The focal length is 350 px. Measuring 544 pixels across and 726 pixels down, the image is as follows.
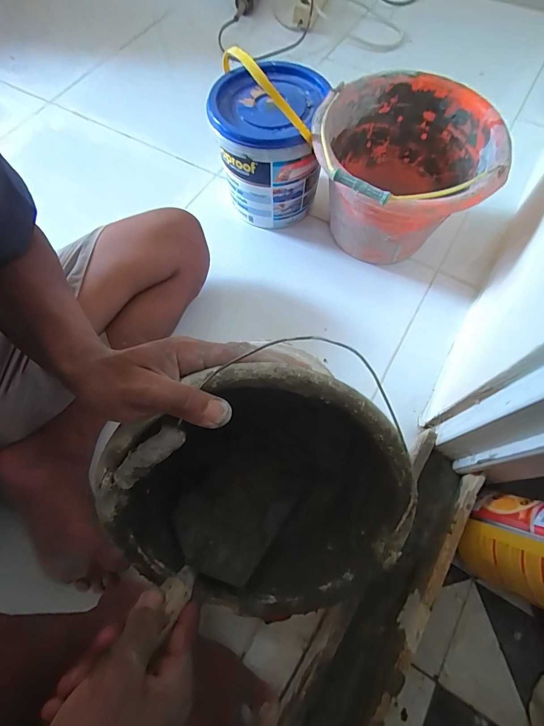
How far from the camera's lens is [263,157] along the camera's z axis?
1.784ft

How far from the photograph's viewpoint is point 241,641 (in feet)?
1.449

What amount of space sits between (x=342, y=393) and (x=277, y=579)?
0.251 meters

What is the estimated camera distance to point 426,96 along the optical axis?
59.4cm

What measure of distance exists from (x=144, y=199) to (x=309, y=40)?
27.08 inches

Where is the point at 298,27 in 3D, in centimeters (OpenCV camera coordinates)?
(7.5, -95.6, 99.8)

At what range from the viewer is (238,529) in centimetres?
37.8

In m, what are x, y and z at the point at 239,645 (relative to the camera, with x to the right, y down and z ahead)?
(-0.041, 0.355, 0.439)

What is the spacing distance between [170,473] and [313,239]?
1.708ft

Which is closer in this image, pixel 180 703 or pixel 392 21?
pixel 180 703

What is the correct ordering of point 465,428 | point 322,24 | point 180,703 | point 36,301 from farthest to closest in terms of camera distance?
point 322,24 → point 465,428 → point 36,301 → point 180,703

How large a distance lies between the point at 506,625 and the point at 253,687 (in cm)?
31.7

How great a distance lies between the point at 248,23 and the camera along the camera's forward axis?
101.8 centimetres

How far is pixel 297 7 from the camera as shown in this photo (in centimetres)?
98.3

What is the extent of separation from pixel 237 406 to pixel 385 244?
38.7cm

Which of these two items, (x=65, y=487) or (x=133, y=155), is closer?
(x=65, y=487)

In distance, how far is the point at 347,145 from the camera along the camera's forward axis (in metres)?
0.624

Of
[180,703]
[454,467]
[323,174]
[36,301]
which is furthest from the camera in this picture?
[323,174]

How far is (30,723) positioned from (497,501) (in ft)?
1.598

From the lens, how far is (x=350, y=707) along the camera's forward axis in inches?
13.86

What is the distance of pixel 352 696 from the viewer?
358 millimetres

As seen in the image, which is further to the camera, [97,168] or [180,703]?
[97,168]

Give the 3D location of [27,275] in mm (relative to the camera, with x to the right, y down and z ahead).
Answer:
(-226, -81, 323)
